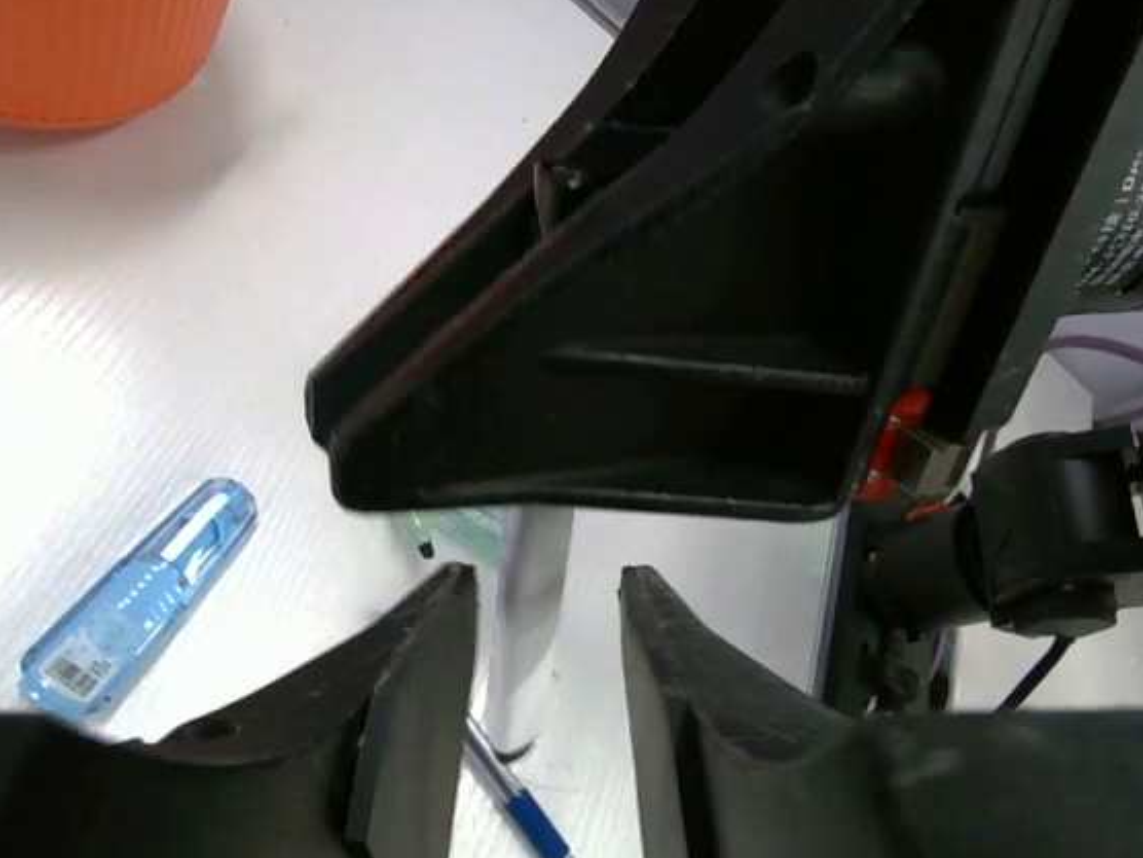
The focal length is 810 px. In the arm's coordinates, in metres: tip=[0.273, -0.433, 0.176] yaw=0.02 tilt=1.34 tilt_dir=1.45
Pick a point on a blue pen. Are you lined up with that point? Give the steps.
Blue pen: pixel (527, 817)
Where the gripper would land if lowered vertically: (545, 578)
Offset right in the image: about 0.080 m (as if seen from straight overhead; perspective puts the point's pixel left of the landing spot)
Offset up in the image: about -0.038 m
Image right, in the arm's axes = (cos(yaw), sin(yaw)) = (cos(0.02), sin(0.02)) = (1.000, 0.020)
Image up, in the arm's axes = (-sin(yaw), cos(yaw)) = (-0.020, 1.000)
Move = offset right * image right + offset up * image up = 0.080 * (1.000, 0.020) + (-0.038) * (-0.020, 1.000) = (0.081, -0.036) m
Goal = tip + move = (0.273, -0.433) + (0.081, -0.036) = (0.354, -0.469) m
Distance to move = sqrt(0.081^2 + (-0.036)^2) = 0.089 m
Lined up (within 0.02 m)? 0.089 >= 0.02, so no
